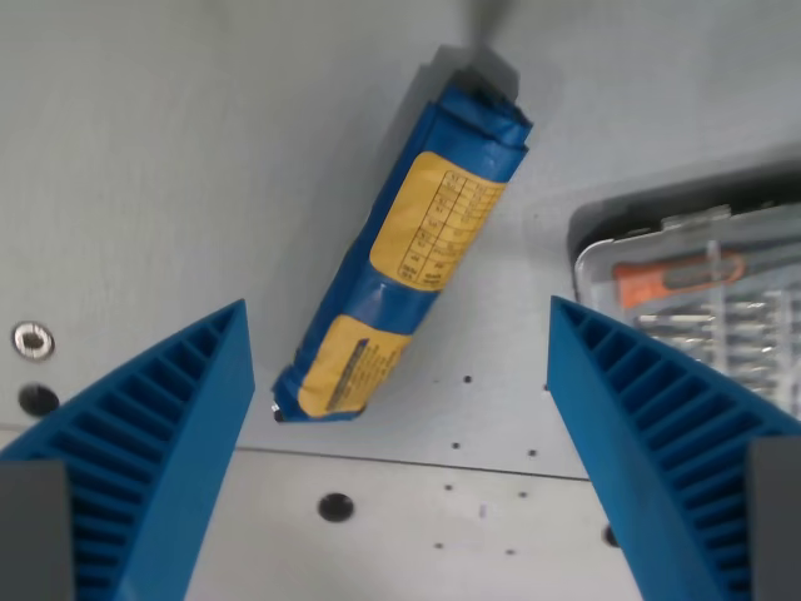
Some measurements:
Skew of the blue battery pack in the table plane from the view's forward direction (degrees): 30°
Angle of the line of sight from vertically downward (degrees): 26°
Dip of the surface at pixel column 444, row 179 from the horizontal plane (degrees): 21°
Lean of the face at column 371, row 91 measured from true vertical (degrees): 90°
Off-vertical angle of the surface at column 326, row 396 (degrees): 85°
